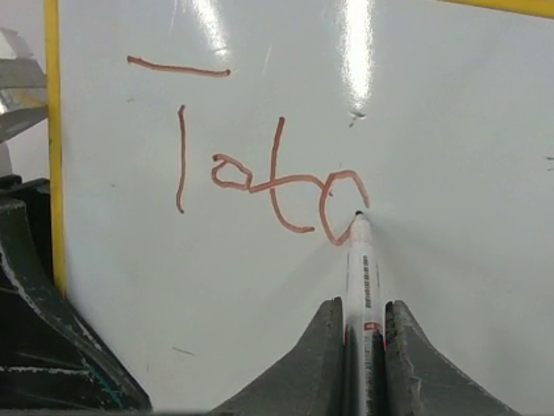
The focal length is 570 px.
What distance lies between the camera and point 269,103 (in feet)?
0.717

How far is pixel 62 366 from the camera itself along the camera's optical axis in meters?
0.283

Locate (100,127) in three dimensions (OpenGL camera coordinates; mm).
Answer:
(-72, 33, -258)

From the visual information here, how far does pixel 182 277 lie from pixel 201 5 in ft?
0.368

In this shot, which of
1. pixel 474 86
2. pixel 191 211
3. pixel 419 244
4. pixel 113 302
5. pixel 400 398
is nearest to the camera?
pixel 400 398

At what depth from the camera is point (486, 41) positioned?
0.183 metres

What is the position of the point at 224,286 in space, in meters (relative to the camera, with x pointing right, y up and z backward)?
(-0.021, -0.034, -0.250)

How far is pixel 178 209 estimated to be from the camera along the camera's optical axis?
0.250 m

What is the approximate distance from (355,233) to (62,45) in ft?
0.485

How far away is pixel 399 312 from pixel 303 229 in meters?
0.102

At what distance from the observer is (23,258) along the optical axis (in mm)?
274

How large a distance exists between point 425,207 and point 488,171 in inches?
1.03

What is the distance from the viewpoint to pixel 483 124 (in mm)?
190

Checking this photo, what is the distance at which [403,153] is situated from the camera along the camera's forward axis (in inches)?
7.97

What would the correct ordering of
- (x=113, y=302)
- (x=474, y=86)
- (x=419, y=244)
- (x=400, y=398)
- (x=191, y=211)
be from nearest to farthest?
(x=400, y=398) < (x=474, y=86) < (x=419, y=244) < (x=191, y=211) < (x=113, y=302)

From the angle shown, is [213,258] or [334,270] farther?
[213,258]

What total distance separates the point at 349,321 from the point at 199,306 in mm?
136

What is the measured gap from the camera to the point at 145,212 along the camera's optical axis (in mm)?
258

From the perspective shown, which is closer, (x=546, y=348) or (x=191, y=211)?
(x=546, y=348)

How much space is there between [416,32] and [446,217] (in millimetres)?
65

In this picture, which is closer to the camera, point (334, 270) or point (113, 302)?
point (334, 270)

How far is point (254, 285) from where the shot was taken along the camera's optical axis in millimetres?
243

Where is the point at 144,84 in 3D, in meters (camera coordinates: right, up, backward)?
(-0.051, 0.048, -0.242)
